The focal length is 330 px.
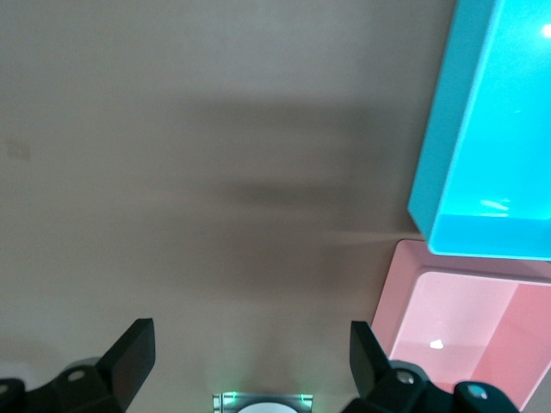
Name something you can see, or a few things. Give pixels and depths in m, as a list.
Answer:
- blue bin (455, 155): 0.356 m
- pink bin (448, 335): 0.586 m

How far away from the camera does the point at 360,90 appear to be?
421 mm

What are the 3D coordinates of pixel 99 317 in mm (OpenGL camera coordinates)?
(-305, -188, -565)

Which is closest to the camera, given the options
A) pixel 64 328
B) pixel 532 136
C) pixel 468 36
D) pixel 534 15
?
pixel 468 36

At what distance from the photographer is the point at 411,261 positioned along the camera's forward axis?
45.3 cm

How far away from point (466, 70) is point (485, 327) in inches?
17.89

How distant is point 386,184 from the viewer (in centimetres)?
47.2

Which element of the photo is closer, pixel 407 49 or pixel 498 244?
pixel 407 49

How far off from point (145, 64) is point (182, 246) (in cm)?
25.8

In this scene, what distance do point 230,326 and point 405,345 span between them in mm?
314

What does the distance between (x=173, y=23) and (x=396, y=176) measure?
1.137 feet

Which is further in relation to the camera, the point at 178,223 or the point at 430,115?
the point at 178,223

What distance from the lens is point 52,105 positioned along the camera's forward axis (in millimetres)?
425

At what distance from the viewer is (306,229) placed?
19.66 inches

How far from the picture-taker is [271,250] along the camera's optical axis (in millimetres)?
513

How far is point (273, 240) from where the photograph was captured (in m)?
0.506

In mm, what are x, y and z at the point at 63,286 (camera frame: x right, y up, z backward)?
(-350, -129, -538)

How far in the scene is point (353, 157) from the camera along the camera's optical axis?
1.496ft
